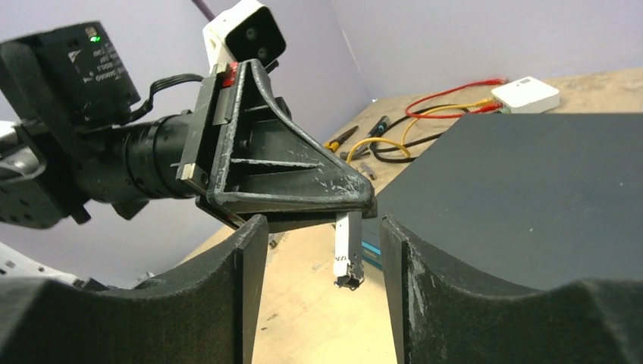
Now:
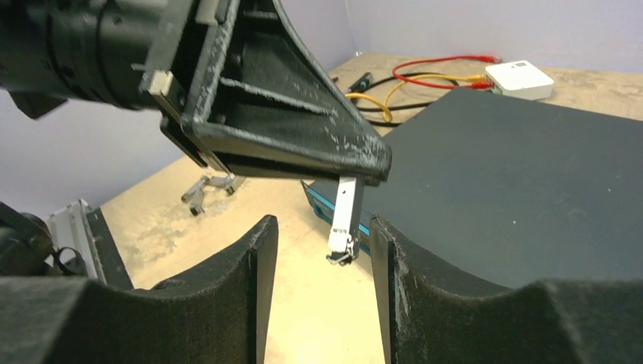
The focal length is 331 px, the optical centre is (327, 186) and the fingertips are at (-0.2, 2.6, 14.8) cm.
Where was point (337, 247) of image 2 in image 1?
[340, 273]
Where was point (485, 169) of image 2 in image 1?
[498, 185]
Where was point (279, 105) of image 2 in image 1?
[278, 169]
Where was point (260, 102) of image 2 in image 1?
[264, 170]
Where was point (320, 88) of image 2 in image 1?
[308, 149]
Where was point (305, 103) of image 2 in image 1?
[297, 162]
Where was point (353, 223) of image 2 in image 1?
[352, 249]
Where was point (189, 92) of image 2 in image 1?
[210, 174]
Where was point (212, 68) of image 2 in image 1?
[224, 153]
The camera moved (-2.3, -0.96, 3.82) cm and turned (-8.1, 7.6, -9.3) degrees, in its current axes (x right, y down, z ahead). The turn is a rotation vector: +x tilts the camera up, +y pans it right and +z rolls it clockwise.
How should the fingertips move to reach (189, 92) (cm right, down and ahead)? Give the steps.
Match in image 1: (210, 174)
Lens distortion: too large to triangulate
Estimated depth: about 13.0 cm
Right of the camera = (x - centre x) * depth / focal length = (189 - 327) * 13.0 / 331 = -5.4 cm
Down from the camera = (y - centre y) * depth / focal length = (92 - 186) * 13.0 / 331 = -3.7 cm
Offset = (right, down, depth) - fingertips = (-5.4, -3.7, 13.0) - (-0.2, 2.6, 14.8) = (-5.2, -6.3, -1.8) cm
Between the fingers? no
